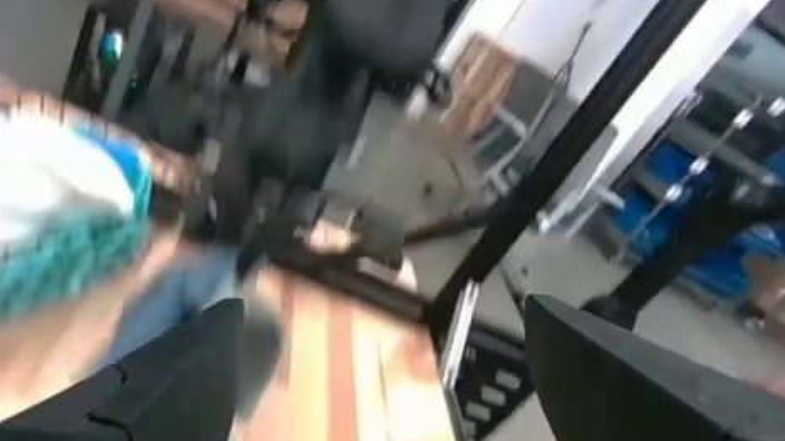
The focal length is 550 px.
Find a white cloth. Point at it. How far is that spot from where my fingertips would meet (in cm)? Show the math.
Where the fingertips would meet: pixel (391, 323), depth: about 11.0 cm
White cloth: pixel (47, 175), depth: about 47.6 cm
Forward = object depth - fingertip depth = 47.6 - 11.0 = 36.6 cm
Right of the fingertips: about -26.8 cm
Down from the fingertips: about -6.6 cm
Straight-line distance = sqrt(forward^2 + right^2 + down^2) = sqrt(36.6^2 + (-26.8)^2 + (-6.6)^2) = 45.8 cm
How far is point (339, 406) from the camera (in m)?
0.631
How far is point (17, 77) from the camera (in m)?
2.304
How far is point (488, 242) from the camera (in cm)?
78.6
